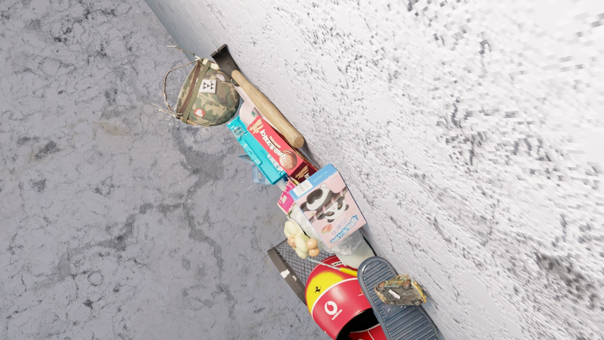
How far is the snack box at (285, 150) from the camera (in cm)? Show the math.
Edges: (252, 122), (307, 177)
Actual size ~ 15.3 cm
Size in the image = sqrt((307 - 252)**2 + (177 - 122)**2) = 78 px
Focal length ~ 430 px
Depth = focal length * actual size / size in the image = 430 * 15.3 / 78 = 84.3 cm
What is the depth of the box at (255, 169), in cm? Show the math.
Edges: (241, 154), (264, 185)
Actual size ~ 12.0 cm
Size in the image = sqrt((264 - 241)**2 + (185 - 154)**2) = 39 px
Depth = focal length * actual size / size in the image = 430 * 12.0 / 39 = 132.3 cm
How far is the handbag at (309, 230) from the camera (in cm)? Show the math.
Edges: (287, 214), (360, 244)
Actual size ~ 17.0 cm
Size in the image = sqrt((360 - 287)**2 + (244 - 214)**2) = 79 px
Depth = focal length * actual size / size in the image = 430 * 17.0 / 79 = 92.5 cm
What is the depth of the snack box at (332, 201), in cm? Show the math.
Edges: (312, 174), (352, 233)
Actual size ~ 12.6 cm
Size in the image = sqrt((352 - 312)**2 + (233 - 174)**2) = 71 px
Depth = focal length * actual size / size in the image = 430 * 12.6 / 71 = 76.3 cm
